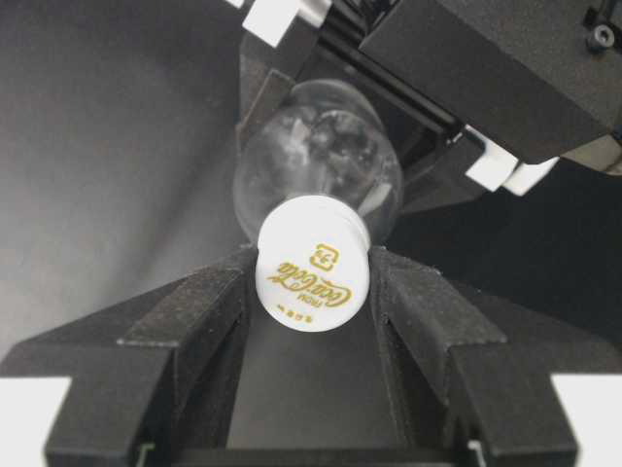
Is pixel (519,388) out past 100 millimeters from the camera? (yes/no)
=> No
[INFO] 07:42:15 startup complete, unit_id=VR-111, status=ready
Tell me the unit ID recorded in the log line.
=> The unit ID is VR-111.
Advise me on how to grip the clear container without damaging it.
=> Hold it with gentle, even pressure so its thin, clear sides don't get crushed.
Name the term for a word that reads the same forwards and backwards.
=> A palindrome.
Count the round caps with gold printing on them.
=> Just one.
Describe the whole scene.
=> A clear bottle is seen from its top end, with its round white cap printed in gold facing the camera. Dark gripper parts with white pieces surround it at the edges of the view. The surface behind is plain and dark grey.
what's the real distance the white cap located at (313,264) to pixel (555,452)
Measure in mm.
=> 85 millimeters
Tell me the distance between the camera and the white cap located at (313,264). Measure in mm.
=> 155 millimeters
